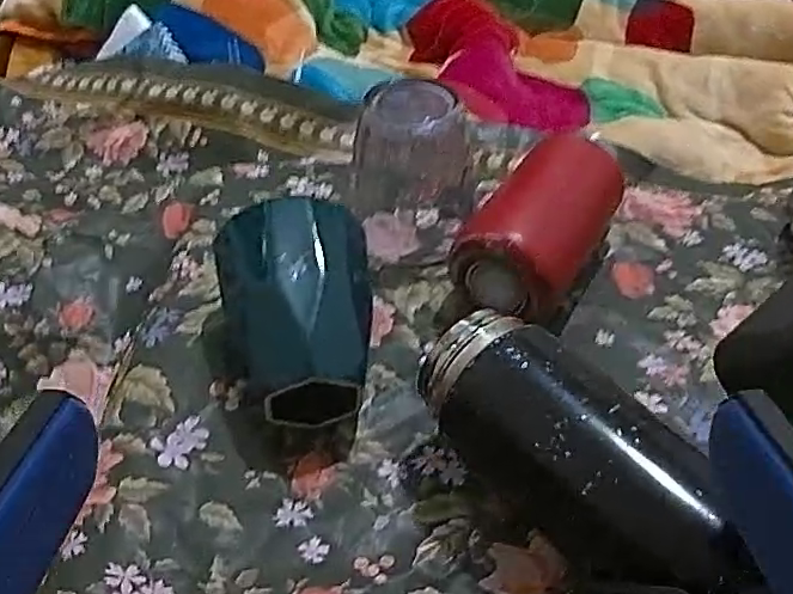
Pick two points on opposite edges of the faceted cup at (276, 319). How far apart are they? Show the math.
Actual size ≈ 6.5 cm
Edges: (222, 323), (371, 313)
Size in the image = √((371 − 222)² + (323 − 313)²) = 149 px
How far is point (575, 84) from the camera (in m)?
0.757
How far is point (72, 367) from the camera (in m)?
0.367
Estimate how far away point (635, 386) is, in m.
0.344
